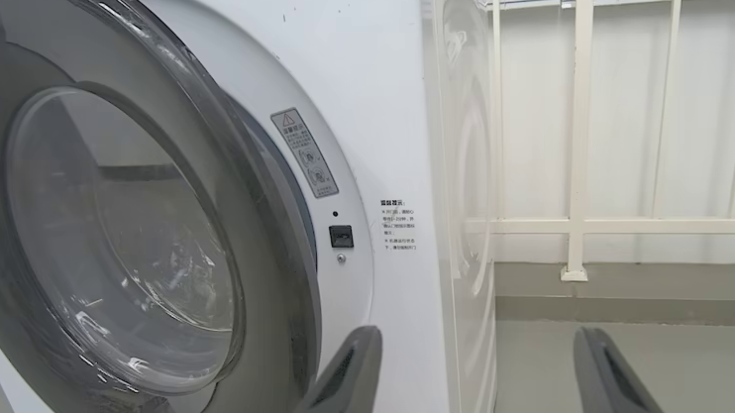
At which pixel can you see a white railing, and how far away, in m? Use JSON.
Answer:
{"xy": [719, 227], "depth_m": 1.199}

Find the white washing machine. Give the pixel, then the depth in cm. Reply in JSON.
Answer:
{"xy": [394, 55], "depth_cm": 43.2}

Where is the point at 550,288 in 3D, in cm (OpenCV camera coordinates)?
(51.4, 22.6, 130.8)

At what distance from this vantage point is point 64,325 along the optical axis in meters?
0.623

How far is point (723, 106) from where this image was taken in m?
1.234

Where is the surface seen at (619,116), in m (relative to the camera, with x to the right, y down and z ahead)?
(0.709, -0.264, 1.343)

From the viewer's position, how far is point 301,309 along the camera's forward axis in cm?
43.4

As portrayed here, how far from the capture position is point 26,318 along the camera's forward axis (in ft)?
2.029

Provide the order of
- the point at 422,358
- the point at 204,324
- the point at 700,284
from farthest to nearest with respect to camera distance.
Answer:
1. the point at 700,284
2. the point at 204,324
3. the point at 422,358

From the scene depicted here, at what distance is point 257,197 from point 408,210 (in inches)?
5.15

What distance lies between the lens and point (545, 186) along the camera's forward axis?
4.703 feet

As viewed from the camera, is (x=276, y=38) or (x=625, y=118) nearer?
(x=276, y=38)

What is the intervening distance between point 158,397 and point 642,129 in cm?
133.8

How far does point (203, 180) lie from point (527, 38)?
1.198 metres

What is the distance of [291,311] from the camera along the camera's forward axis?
0.433 m

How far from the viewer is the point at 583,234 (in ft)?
4.760

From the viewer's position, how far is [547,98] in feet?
4.558

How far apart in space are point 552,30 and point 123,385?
1.287 m

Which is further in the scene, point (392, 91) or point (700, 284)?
point (700, 284)
